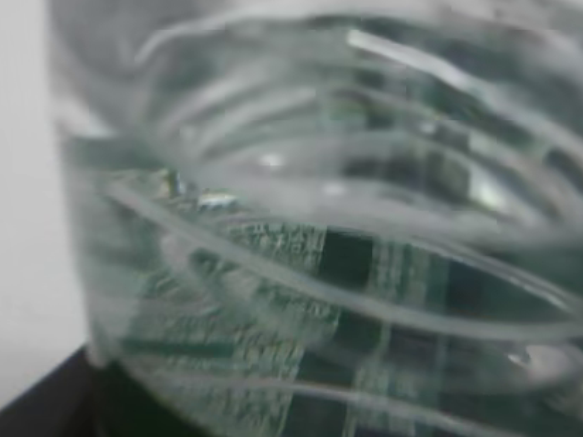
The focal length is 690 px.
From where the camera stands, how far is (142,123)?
255 mm

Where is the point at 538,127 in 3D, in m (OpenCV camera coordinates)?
(0.107, -0.039, 0.297)

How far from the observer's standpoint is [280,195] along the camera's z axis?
0.229 metres

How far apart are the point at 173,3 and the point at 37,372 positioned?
24.1 cm

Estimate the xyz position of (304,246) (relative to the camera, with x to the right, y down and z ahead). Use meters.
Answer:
(0.004, 0.008, 0.206)

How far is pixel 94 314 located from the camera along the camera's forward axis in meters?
0.174

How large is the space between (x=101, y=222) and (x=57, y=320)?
4.1 centimetres

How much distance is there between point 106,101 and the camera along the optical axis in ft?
0.867

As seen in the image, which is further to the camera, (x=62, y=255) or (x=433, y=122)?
(x=433, y=122)

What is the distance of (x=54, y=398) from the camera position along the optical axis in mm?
88

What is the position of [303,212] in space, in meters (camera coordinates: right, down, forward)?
(0.004, -0.002, 0.221)

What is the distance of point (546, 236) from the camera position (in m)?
0.231

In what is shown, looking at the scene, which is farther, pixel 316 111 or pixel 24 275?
pixel 316 111

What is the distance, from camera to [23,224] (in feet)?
0.644

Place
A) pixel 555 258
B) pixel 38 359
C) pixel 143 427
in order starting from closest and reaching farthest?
pixel 143 427
pixel 38 359
pixel 555 258

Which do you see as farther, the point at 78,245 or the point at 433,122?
the point at 433,122

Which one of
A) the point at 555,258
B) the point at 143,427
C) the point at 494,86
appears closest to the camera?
the point at 143,427

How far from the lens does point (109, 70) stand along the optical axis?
0.287 metres

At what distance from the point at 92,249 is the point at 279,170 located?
0.075m

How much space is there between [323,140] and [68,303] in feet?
0.406

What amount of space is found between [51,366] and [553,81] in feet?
0.902

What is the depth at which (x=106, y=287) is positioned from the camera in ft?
0.595

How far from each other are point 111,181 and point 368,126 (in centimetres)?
10.7
